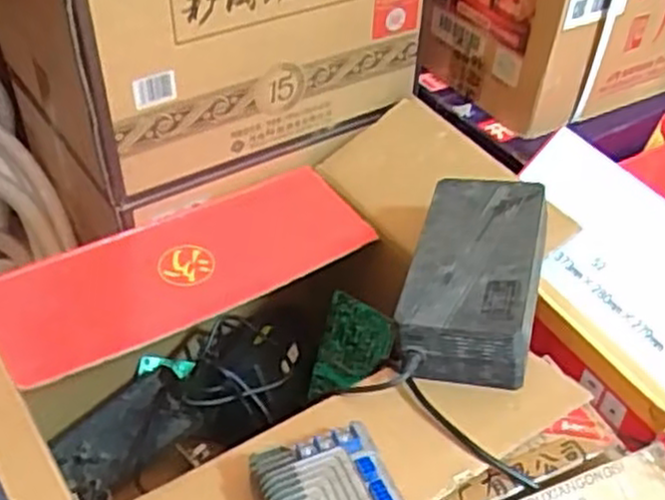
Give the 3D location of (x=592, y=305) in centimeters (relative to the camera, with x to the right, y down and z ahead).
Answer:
(24.3, 5.2, 70.8)

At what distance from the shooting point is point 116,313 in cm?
70.8

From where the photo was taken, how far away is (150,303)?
71.7cm

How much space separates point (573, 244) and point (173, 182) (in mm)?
400

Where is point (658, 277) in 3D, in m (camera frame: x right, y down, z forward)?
(0.294, 0.025, 0.682)

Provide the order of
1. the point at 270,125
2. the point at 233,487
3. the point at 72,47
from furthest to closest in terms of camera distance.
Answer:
1. the point at 270,125
2. the point at 72,47
3. the point at 233,487

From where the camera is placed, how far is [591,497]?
1.780 feet

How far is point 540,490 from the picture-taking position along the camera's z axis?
1.779 ft

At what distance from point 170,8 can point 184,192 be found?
0.643 ft

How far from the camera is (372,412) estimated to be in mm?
607

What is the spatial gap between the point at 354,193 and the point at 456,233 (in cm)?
18.6

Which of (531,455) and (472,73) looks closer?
(531,455)

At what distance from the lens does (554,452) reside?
1.910 ft

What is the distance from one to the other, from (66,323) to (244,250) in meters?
0.180

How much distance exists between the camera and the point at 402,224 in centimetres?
81.1

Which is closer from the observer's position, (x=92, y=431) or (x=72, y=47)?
(x=72, y=47)

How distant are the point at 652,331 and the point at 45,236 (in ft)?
2.318

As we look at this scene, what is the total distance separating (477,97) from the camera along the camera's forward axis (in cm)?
90.4

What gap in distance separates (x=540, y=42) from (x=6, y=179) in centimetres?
64.7

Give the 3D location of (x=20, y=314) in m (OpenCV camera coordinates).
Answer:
(-0.279, 0.058, 0.704)

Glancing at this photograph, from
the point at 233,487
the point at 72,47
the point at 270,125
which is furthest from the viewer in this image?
the point at 270,125

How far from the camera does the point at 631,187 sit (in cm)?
71.5

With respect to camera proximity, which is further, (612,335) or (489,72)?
(489,72)
